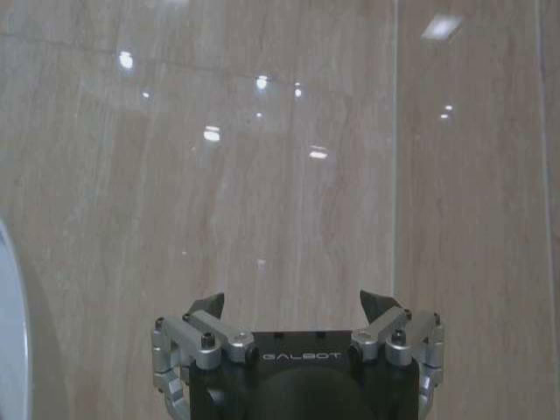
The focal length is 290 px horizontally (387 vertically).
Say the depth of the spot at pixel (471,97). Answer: The camera sees the spot at pixel (471,97) at a depth of 12.7 in.
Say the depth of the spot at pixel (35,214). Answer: The camera sees the spot at pixel (35,214) at a depth of 16.2 in.
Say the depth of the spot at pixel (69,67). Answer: The camera sees the spot at pixel (69,67) at a depth of 17.8 in.
